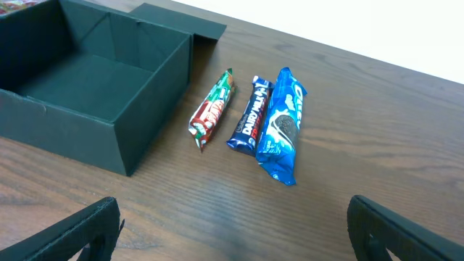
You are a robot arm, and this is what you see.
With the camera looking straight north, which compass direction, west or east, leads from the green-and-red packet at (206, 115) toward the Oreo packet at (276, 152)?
east

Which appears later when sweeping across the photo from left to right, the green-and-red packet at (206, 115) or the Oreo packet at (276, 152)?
the Oreo packet

